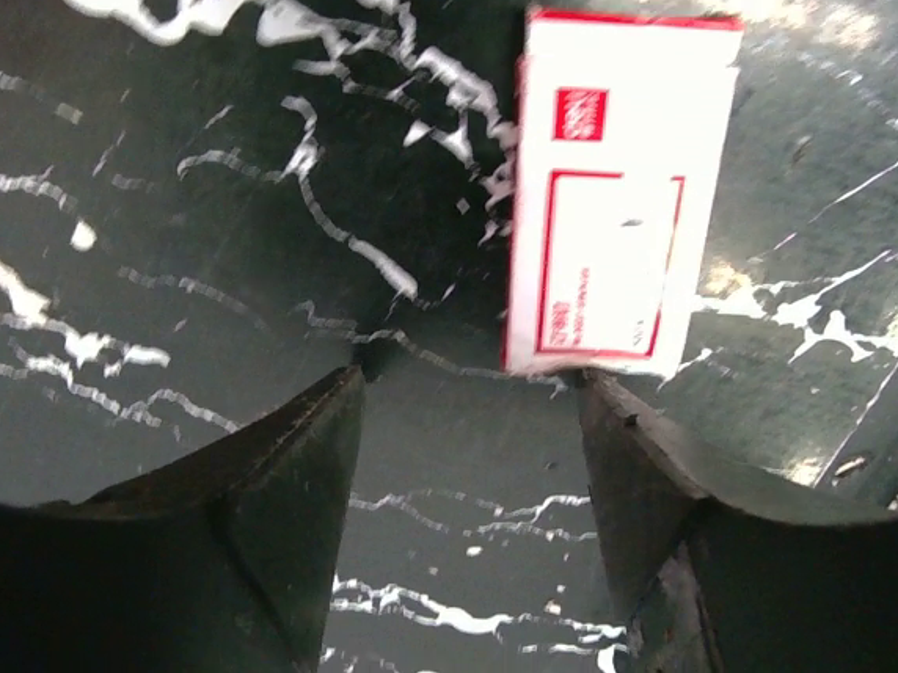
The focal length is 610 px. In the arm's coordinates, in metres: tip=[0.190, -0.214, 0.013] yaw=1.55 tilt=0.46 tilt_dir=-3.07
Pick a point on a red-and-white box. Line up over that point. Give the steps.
Red-and-white box: at (625, 96)
Going straight down, the gripper lands at: (469, 373)
Error right in the picture: about 0.030 m
Error up in the picture: about 0.069 m
Picture right, in the arm's axes = (cos(yaw), sin(yaw)) = (cos(1.55), sin(1.55)) = (0.021, 1.000)
Picture up, in the arm's axes = (-sin(yaw), cos(yaw)) = (-1.000, 0.021)
Move = error right * picture right + error up * picture up = 0.030 * (0.021, 1.000) + 0.069 * (-1.000, 0.021) = (-0.068, 0.031) m
Target = tip + move = (0.190, -0.214) + (-0.068, 0.031) = (0.122, -0.183) m
Distance to move = sqrt((-0.068)^2 + 0.031^2) = 0.075 m
Lined up before moving (within 0.02 m)? 0.075 >= 0.02, so no
